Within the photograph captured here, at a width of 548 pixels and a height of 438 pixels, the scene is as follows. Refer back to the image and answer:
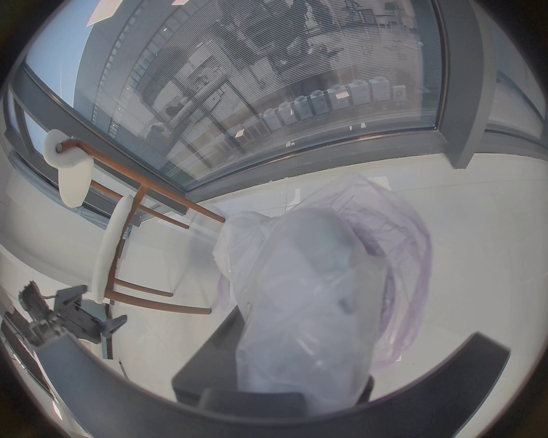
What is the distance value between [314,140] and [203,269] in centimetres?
73.1

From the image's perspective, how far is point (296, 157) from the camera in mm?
548

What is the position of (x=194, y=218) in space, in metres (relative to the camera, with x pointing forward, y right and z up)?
(0.818, -0.476, 0.009)

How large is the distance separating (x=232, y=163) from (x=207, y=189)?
0.225m

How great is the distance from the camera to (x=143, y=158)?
62.0 centimetres

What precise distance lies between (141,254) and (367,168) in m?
1.833

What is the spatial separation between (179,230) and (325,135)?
38.28 inches

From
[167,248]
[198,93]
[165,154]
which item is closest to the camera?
[198,93]

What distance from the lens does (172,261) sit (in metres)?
0.782

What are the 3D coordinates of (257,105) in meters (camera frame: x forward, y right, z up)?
(0.417, -0.054, 0.388)

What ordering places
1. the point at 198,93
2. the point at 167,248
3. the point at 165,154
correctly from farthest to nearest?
the point at 167,248 → the point at 165,154 → the point at 198,93

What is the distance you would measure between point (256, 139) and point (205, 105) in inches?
9.55

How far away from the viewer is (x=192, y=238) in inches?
29.61

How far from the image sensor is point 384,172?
0.399m

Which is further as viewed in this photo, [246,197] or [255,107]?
[246,197]

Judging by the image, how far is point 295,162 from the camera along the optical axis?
1.826 ft

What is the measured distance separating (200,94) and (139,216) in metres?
1.802

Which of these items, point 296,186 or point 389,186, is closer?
point 389,186

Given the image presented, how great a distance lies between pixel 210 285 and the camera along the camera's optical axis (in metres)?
0.580

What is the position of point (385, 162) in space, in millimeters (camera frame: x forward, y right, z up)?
(407, 383, 195)

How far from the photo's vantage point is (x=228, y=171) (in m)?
0.713

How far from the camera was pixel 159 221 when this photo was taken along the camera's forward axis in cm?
111.9

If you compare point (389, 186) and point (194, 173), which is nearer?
point (389, 186)
